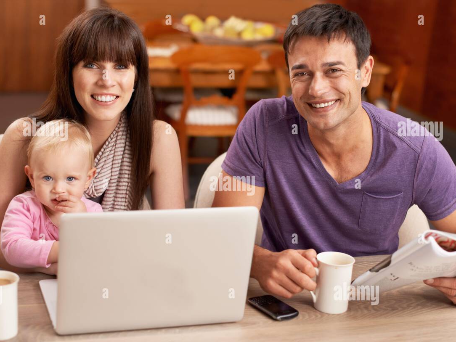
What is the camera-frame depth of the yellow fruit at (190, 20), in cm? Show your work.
Opposite edges: (181, 22), (198, 16)
True size across the line of sight ~ 13.4 cm
Size in pixels = sqrt((198 - 181)**2 + (22 - 16)**2) = 18 px
Focal length ~ 620 px
Distance = focal length * true size / size in pixels = 620 * 13.4 / 18 = 461.6 cm
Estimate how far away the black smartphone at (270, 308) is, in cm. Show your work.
Opposite edges: (248, 299), (298, 314)
True size across the line of sight ~ 10.8 cm
Size in pixels = sqrt((298 - 248)**2 + (314 - 299)**2) = 52 px
Distance = focal length * true size / size in pixels = 620 * 10.8 / 52 = 128.8 cm
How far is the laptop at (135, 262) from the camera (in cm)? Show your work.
Opposite edges: (39, 282), (251, 269)
True size across the line of sight ~ 36.9 cm
Size in pixels = sqrt((251 - 39)**2 + (282 - 269)**2) = 212 px
Distance = focal length * true size / size in pixels = 620 * 36.9 / 212 = 107.9 cm
